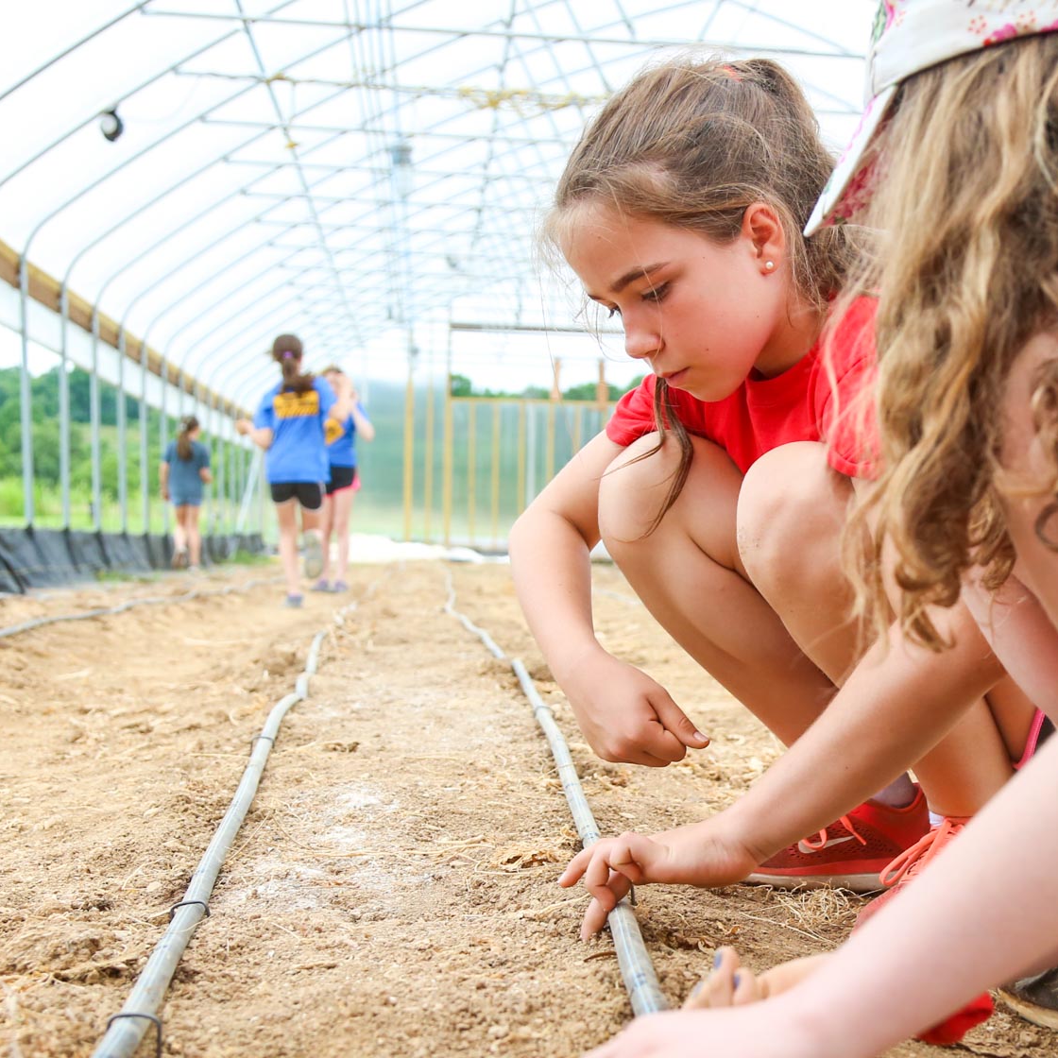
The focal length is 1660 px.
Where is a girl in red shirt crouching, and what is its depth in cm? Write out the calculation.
Position in the image: (742, 495)
Edges: (661, 66), (824, 882)
Span in pixels = √((824 - 661)² + (882 - 66)²) = 832 px
Physical span ≈ 75.1 cm
Depth = focal length × physical span / span in pixels = 1660 × 75.1 / 832 = 149.8 cm
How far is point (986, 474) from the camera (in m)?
0.972
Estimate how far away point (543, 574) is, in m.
1.678
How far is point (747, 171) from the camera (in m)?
1.492
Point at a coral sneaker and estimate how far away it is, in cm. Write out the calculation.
Position in the image: (849, 848)
Edges: (749, 879), (926, 818)
Span in pixels = √((926 - 749)² + (879 - 818)²) = 187 px
Physical span ≈ 18.7 cm
Depth = focal length × physical span / span in pixels = 1660 × 18.7 / 187 = 166.0 cm
